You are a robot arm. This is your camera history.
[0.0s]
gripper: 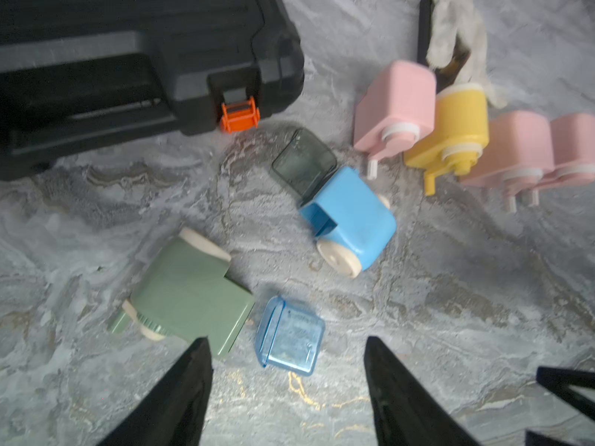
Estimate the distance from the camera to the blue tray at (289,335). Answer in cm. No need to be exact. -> About 23 cm.
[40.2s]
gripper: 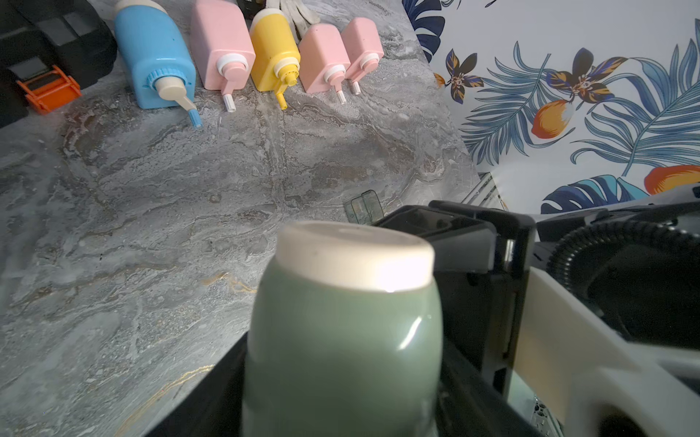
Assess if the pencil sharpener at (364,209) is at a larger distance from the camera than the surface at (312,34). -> Yes.
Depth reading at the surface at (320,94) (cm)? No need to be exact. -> About 43 cm.
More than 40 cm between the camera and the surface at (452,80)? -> Yes.
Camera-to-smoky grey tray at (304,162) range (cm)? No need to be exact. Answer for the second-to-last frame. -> About 28 cm.
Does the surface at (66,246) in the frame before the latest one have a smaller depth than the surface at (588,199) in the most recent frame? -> Yes.
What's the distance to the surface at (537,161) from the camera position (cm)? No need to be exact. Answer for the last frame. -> About 64 cm.
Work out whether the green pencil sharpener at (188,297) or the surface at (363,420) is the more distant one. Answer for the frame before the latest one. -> The surface at (363,420).
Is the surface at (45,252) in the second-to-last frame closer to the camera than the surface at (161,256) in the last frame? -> Yes.
